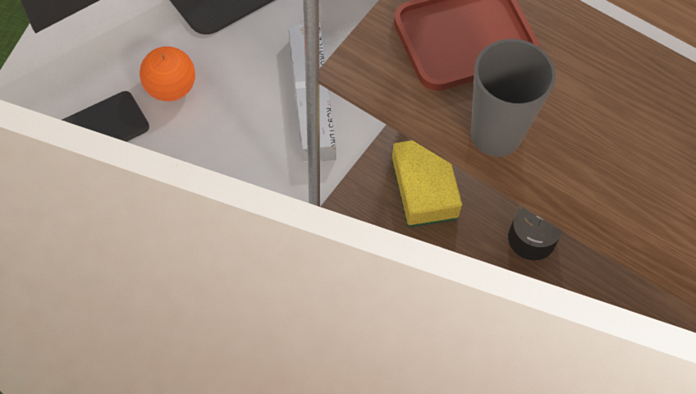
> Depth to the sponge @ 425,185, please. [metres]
1.23 metres
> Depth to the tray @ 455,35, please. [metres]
1.00 metres
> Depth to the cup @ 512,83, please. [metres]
0.92 metres
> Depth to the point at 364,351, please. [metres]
0.85 metres
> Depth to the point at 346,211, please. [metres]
1.25 metres
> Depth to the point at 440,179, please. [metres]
1.23 metres
